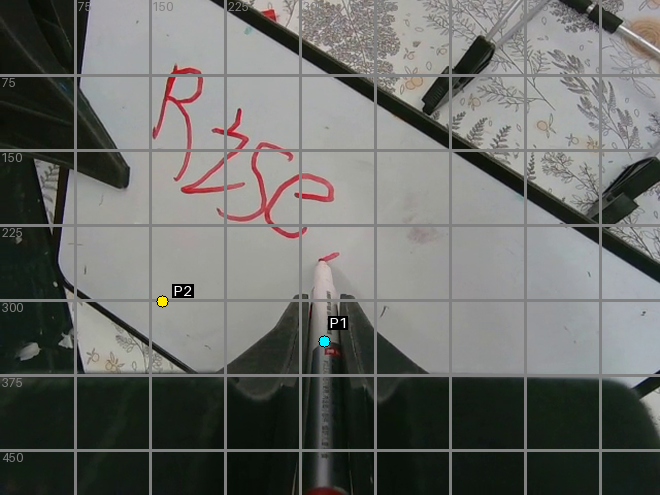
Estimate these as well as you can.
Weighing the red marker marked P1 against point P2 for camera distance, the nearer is the red marker marked P1.
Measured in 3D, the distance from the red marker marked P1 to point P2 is 15.6 cm.
